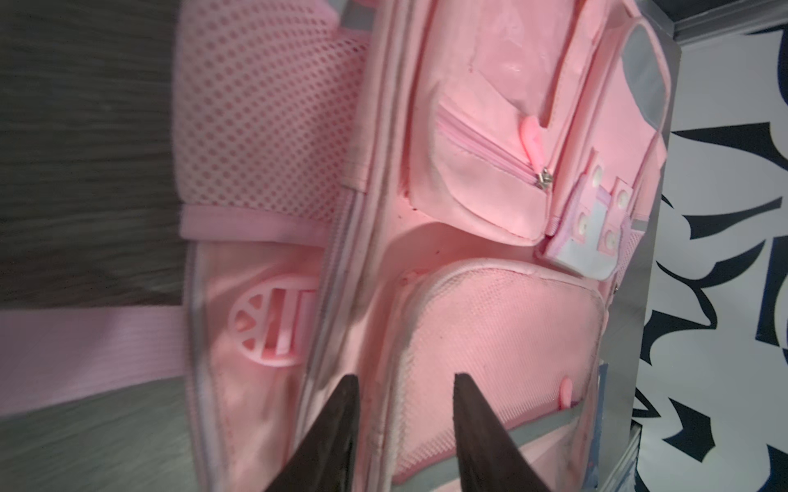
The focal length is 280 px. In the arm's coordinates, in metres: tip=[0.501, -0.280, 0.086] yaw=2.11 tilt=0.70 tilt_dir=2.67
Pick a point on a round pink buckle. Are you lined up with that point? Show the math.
Round pink buckle: at (269, 322)
Going straight down, the gripper lands at: (370, 366)
Gap right in the picture ≈ -0.033 m
Gap up in the picture ≈ 0.019 m
Picture right, in the arm's axes = (cos(yaw), sin(yaw)) = (cos(2.11), sin(2.11)) = (-0.513, 0.858)
Picture up, in the arm's axes = (-sin(yaw), cos(yaw)) = (-0.858, -0.513)
Move = gap right × picture right + gap up × picture up = -0.033 × (-0.513, 0.858) + 0.019 × (-0.858, -0.513) = (0.001, -0.038) m
Goal = tip + move = (0.501, -0.280) + (0.001, -0.038) = (0.502, -0.318) m
Length of the move = √(0.001² + (-0.038)²) = 0.038 m
Lined up (within 0.02 m)? 0.038 ≥ 0.02, so no
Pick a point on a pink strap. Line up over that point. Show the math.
Pink strap: at (124, 339)
Going straight down, the gripper lands at: (370, 366)
Gap right in the picture ≈ -0.077 m
Gap up in the picture ≈ 0.014 m
Picture right, in the arm's axes = (cos(yaw), sin(yaw)) = (cos(2.11), sin(2.11)) = (-0.513, 0.858)
Picture up, in the arm's axes = (-sin(yaw), cos(yaw)) = (-0.858, -0.513)
Move = gap right × picture right + gap up × picture up = -0.077 × (-0.513, 0.858) + 0.014 × (-0.858, -0.513) = (0.027, -0.073) m
Goal = tip + move = (0.501, -0.280) + (0.027, -0.073) = (0.528, -0.353) m
Length of the move = √(0.027² + (-0.073)²) = 0.078 m
Lined up to begin with (within 0.02 m)? 0.078 ≥ 0.02, so no
